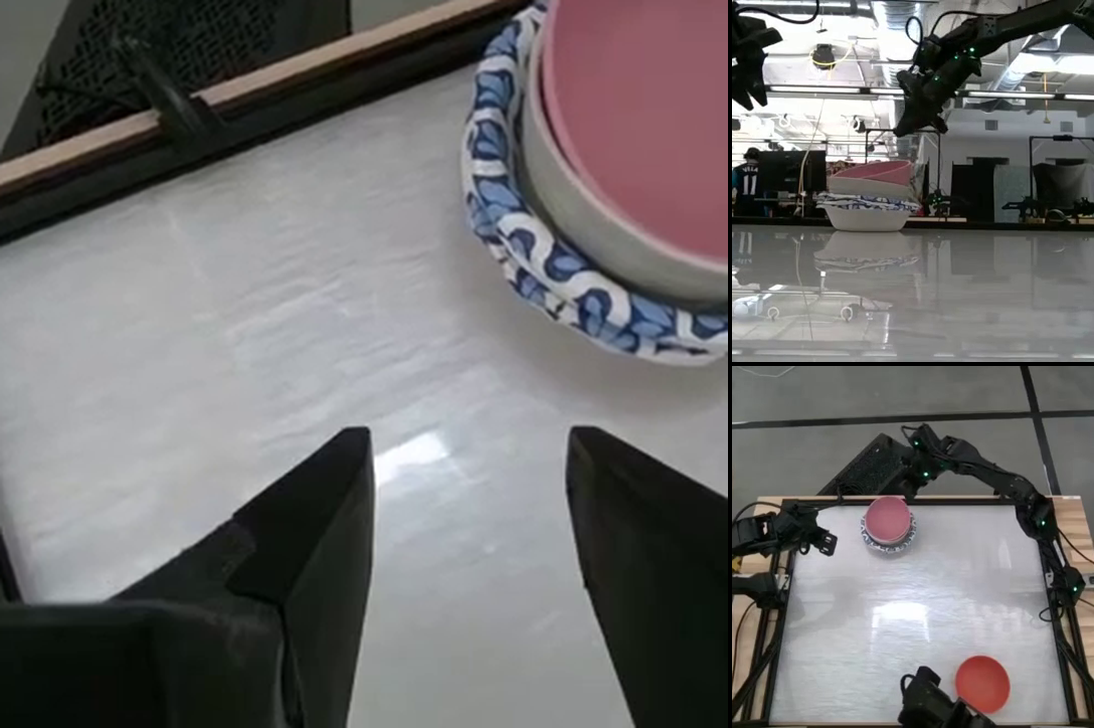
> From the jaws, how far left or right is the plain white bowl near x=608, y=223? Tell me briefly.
For the plain white bowl near x=608, y=223: 0.061m to the right.
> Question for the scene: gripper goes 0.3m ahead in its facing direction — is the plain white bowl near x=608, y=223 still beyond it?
no
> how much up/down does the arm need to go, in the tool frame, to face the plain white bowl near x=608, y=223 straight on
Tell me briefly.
A correction of 0.007m up.
